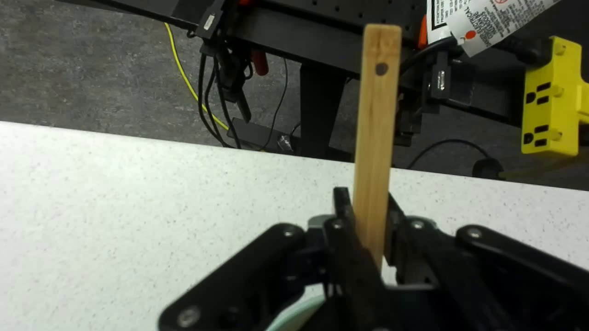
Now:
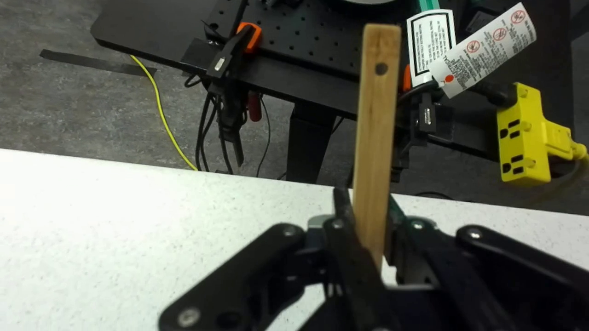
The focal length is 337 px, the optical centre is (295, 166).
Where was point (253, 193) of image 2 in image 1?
[246, 168]
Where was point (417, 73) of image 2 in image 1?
[434, 27]
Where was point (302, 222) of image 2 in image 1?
[296, 198]
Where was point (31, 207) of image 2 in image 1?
[29, 180]
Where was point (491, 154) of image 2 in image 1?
[514, 120]
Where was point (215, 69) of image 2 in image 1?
[204, 28]
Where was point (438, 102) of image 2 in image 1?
[457, 59]
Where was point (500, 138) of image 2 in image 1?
[526, 103]
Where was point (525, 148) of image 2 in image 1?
[552, 117]
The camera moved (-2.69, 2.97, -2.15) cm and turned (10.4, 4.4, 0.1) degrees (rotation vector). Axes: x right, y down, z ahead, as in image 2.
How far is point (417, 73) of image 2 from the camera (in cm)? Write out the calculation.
Match in image 1: (434, 27)
Lens distortion: small
Without the rotation = (434, 27) rotated by (-10.4, -4.4, -0.1) degrees = (398, 97)
Disparity in y = 97 - 73 = 24 px
Pixels from centre = 97 - 166 = -69 px
Depth = (focal length * move down - pixels from centre * move ahead) / disparity = (337 * 2.97 - (-69) * (-2.15)) / 24 = (1000.89 - 148.35) / 24 = 852.54 / 24 = 35.5 cm
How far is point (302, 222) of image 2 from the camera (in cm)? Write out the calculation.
Match in image 1: (296, 198)
Lens distortion: small
Without the rotation = (296, 198) rotated by (-10.4, -4.4, -0.1) degrees = (270, 262)
Disparity in y = 262 - 222 = 40 px
Pixels from centre = 262 - 166 = 96 px
Depth = (focal length * move down - pixels from centre * move ahead) / disparity = (337 * 2.97 - 96 * (-2.15)) / 40 = (1000.89 - (-206.4)) / 40 = 1207.29 / 40 = 30.2 cm
